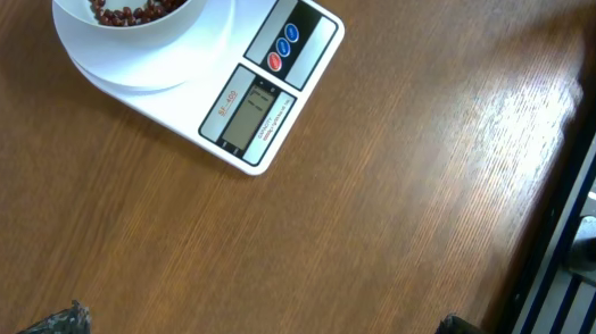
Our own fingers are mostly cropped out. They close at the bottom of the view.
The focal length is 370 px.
> Left of the end effector or right of it, where's the scale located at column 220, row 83? Tell me briefly.
Left, no doubt.
> Which way, and how far, should the hand shift sideways to be centered on the display? Tell me briefly.
Around 1.2 centimetres left.
> In the wrist cam, what up/down offset separates the end effector's pointing axis from the display? Tell me briefly.
0.8 centimetres up relative to the gripper axis.
> how far away is the display from the camera in this shot
Tell me briefly.
Around 29.9 centimetres.
> Tell me the distance between the camera and the scale. Tell me briefly.
About 29.7 centimetres.
